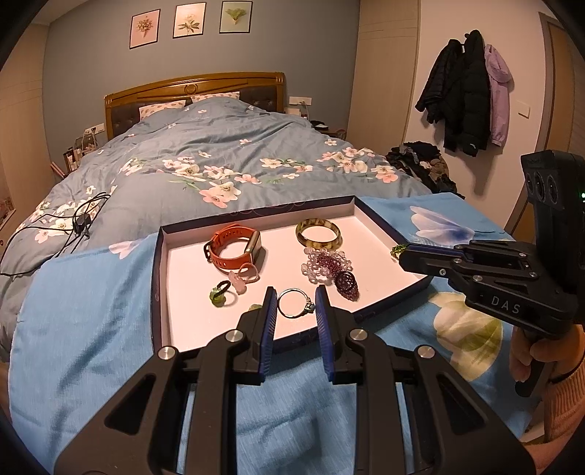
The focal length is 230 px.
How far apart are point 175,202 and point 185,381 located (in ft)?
1.530

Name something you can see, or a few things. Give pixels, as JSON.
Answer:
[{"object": "stone", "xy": [294, 303]}]

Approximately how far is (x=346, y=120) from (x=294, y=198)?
2383mm

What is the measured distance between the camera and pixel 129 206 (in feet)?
1.319

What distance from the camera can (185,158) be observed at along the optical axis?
27.91 inches

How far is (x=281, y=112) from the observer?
6.667 feet

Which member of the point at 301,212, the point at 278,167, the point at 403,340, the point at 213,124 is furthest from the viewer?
the point at 213,124

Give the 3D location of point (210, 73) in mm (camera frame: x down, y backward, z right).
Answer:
(-1538, -1617, -795)

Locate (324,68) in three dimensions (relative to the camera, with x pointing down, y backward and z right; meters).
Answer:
(-1.816, -1.936, 0.328)

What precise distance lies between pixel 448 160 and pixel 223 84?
2.054 meters

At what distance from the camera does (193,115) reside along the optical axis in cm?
134.8

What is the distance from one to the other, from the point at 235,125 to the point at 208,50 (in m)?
1.177

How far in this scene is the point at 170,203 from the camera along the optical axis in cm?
44.7

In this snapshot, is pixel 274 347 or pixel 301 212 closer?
pixel 274 347

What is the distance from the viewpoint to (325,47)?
1.775 meters

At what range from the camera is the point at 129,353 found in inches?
5.69

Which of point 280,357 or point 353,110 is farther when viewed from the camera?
point 353,110

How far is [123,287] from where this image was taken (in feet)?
0.649
